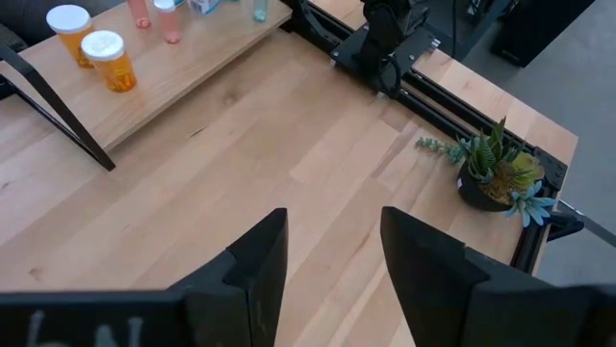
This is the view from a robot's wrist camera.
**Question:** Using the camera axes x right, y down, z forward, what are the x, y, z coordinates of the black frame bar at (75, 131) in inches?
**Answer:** (-9.9, -1.6, 13.0)

